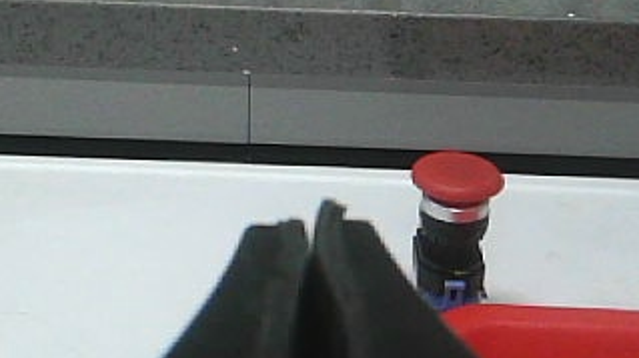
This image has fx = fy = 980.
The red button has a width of thirty-seven millimetres.
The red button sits four hundred ten millimetres from the camera.
